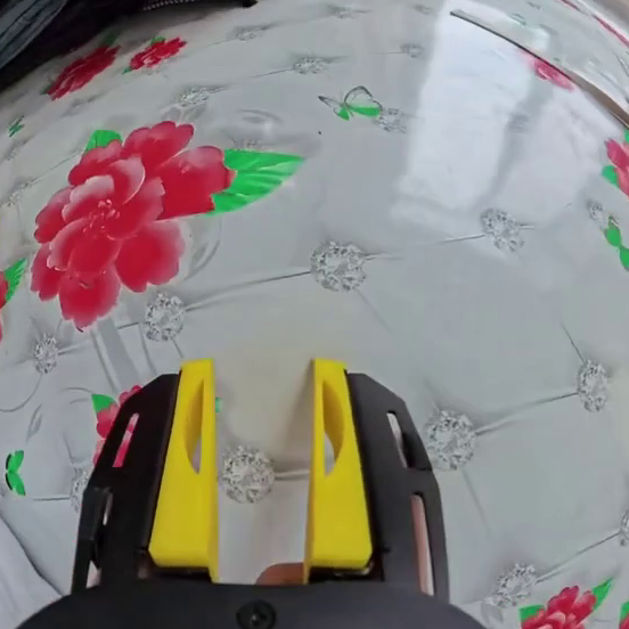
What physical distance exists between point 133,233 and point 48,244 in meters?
0.12

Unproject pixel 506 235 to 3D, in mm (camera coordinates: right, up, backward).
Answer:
(151, 65, -230)

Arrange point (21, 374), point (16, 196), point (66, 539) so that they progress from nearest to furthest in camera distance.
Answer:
1. point (66, 539)
2. point (21, 374)
3. point (16, 196)

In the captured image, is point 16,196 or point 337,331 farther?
point 16,196

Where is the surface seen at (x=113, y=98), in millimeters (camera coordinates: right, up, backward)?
(-247, 309, -329)

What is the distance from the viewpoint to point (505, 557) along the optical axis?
16.2 cm

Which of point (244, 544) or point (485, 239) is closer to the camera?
point (244, 544)

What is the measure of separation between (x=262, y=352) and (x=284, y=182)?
137mm

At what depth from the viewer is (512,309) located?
0.21m

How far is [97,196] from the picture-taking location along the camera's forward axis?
267 mm

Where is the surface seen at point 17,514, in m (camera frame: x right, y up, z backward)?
(-0.270, -0.178, -0.168)

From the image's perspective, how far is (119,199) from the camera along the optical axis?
26.1cm

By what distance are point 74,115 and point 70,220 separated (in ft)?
0.73

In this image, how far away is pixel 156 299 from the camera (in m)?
0.23

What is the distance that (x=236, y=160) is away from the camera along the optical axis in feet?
0.86

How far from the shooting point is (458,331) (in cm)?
20.8

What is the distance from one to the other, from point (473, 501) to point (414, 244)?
0.582ft

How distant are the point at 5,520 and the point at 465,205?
1.654ft

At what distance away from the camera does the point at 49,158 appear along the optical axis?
30.4cm

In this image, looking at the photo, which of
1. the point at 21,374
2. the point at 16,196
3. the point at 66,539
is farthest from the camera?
the point at 16,196

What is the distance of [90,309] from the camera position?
0.746ft

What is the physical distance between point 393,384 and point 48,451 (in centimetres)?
28.0

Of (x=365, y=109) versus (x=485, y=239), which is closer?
(x=485, y=239)
